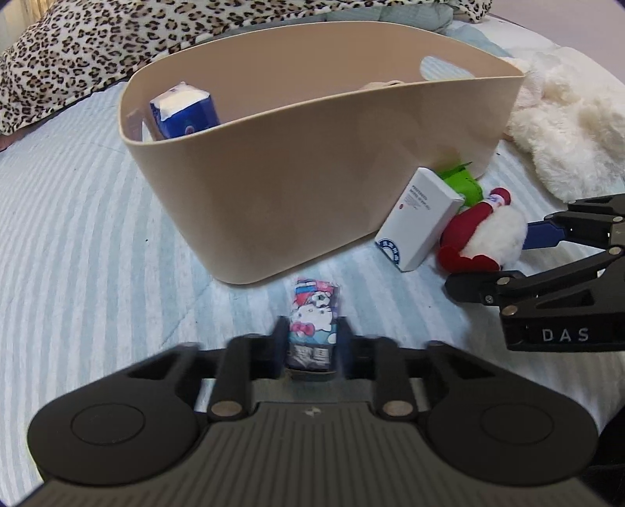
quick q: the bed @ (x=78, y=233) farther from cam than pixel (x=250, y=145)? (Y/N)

Y

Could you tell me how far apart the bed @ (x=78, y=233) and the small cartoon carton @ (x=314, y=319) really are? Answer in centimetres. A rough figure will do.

24 cm

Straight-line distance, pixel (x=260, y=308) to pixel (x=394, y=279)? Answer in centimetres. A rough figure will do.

9 cm

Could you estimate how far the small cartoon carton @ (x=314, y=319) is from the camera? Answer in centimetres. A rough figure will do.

14 cm

